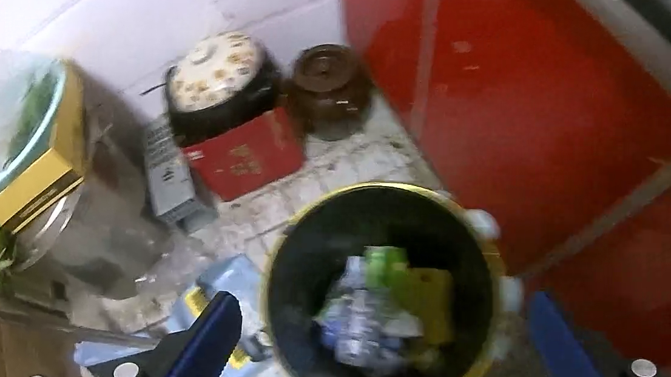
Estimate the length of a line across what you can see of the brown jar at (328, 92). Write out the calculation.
Real span: about 25.1 cm
Endpoints: (327, 140), (331, 44)
Span in pixels = sqrt((331 - 327)^2 + (140 - 44)^2) = 96 px
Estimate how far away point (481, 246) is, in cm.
37.3
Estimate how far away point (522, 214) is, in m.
0.570
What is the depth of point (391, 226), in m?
0.496
